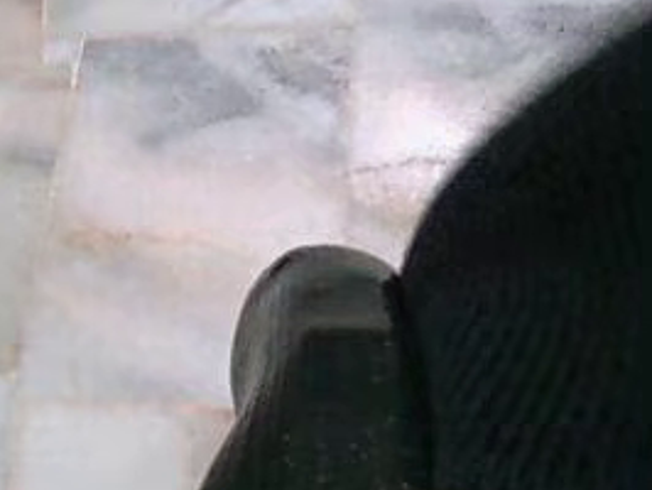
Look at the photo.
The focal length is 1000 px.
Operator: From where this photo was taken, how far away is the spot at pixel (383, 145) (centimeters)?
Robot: 83.2cm from the camera.
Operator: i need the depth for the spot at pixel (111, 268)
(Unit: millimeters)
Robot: The camera is 832mm from the spot at pixel (111, 268).
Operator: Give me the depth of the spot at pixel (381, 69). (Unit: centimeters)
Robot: It's 86.1cm away.
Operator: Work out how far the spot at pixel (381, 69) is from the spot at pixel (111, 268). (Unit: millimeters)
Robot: Estimated: 287mm.
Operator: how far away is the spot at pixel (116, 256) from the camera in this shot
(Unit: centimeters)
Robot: Depth: 83.5cm.
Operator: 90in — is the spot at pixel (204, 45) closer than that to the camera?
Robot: yes
